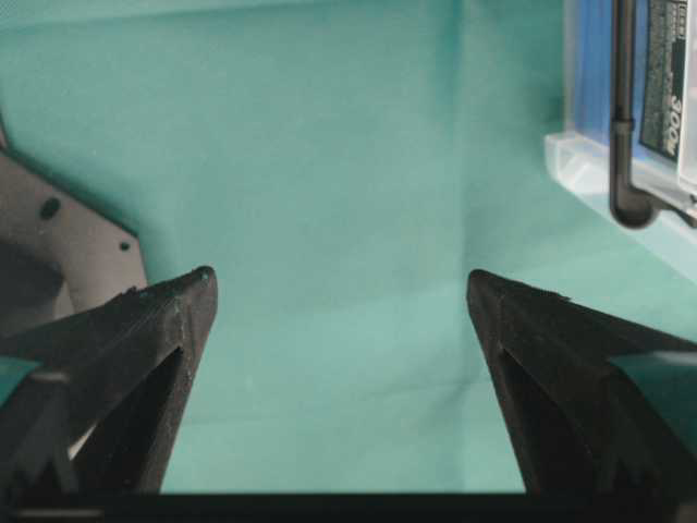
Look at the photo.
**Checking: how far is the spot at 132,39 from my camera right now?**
The spot at 132,39 sits about 34.8 centimeters away.

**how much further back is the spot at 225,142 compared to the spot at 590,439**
Around 27.4 centimeters, I think.

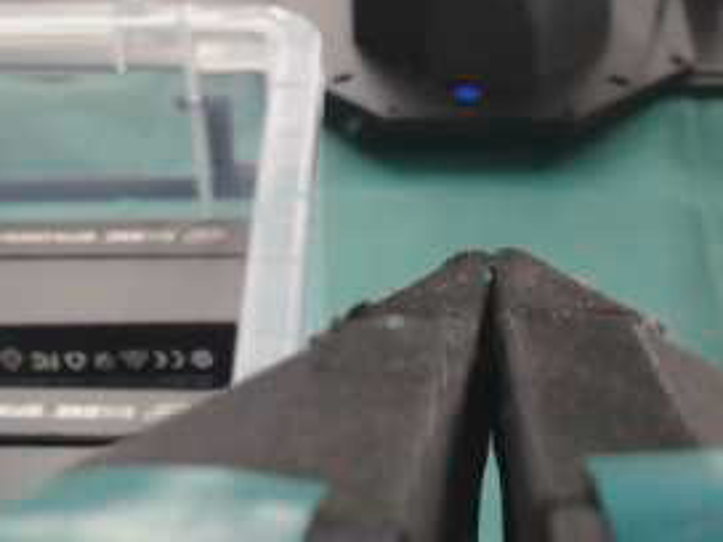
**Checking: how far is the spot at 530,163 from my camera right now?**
The spot at 530,163 sits about 77.4 centimeters away.

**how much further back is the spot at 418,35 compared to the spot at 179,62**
Around 27.4 centimeters, I think.

